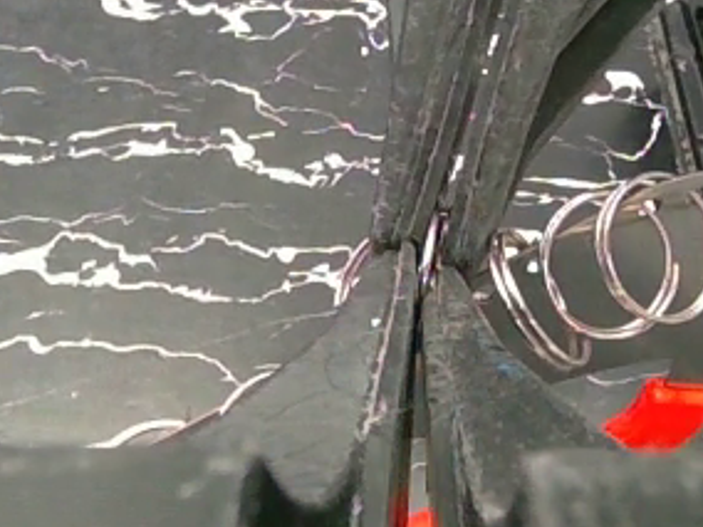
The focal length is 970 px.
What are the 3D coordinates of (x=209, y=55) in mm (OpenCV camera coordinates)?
(-66, -97, 451)

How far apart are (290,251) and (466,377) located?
29.7 cm

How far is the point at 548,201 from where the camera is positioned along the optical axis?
418mm

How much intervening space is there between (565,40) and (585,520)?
0.367 ft

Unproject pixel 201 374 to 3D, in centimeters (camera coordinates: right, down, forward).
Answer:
(-5.3, 3.9, 36.0)

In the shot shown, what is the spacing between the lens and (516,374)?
0.325 feet

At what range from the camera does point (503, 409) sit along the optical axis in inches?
3.53

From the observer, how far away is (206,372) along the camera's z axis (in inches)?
14.19

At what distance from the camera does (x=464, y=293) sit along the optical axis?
12.9cm

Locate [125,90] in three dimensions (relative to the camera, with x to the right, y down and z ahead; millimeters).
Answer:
(-100, -77, 435)

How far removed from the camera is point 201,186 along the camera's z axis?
1.337 ft

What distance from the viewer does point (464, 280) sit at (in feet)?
0.447

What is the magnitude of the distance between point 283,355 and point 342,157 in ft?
0.326

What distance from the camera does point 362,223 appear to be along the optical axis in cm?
40.3

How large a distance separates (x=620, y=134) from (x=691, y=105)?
4.5 cm

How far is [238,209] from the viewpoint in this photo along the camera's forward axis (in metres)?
0.402
